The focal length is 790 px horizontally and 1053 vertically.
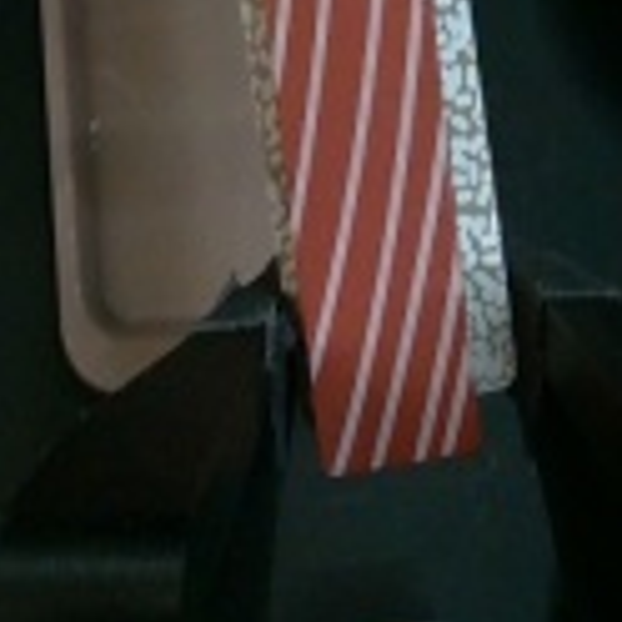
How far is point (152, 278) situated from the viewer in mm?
263

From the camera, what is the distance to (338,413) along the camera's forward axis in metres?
0.12

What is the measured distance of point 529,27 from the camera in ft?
0.98

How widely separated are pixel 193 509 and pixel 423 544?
19.8cm

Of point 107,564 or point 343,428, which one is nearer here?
point 107,564

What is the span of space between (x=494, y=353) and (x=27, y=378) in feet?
0.60

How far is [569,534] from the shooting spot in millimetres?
116

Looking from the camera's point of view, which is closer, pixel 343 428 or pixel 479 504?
pixel 343 428

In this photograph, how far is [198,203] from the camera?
0.27 m

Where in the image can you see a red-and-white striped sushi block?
(368, 107)

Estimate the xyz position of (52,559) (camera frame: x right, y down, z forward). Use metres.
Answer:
(-0.024, 0.017, 0.077)

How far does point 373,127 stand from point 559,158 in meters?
0.19

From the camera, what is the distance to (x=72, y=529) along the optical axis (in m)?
0.08

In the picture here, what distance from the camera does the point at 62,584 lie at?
0.248 ft

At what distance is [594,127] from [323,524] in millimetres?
150

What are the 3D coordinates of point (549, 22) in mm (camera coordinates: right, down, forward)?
(94, -85, 299)

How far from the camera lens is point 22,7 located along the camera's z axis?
11.02 inches
